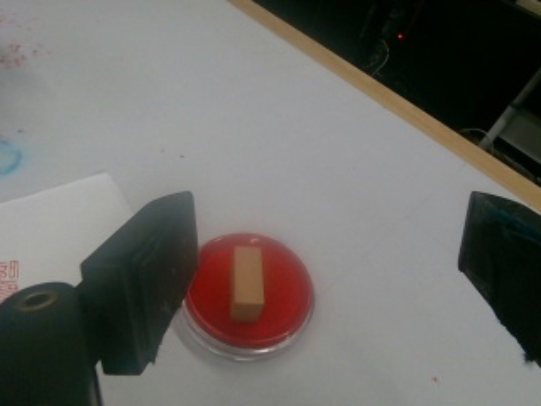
### Check whether the width of the block located at (247, 283) is under 2.7 centimeters. Reply YES or NO.
YES

### The length of the block located at (247, 283) is what? [cm]
Approximately 4.0 centimeters.

### Between the block located at (247, 283) and the paper located at (36, 229), how far is it? [cm]
roughly 13.6 centimeters

### Estimate how far from the lens the block located at (247, 283) is. [cm]
About 18.8 centimeters.

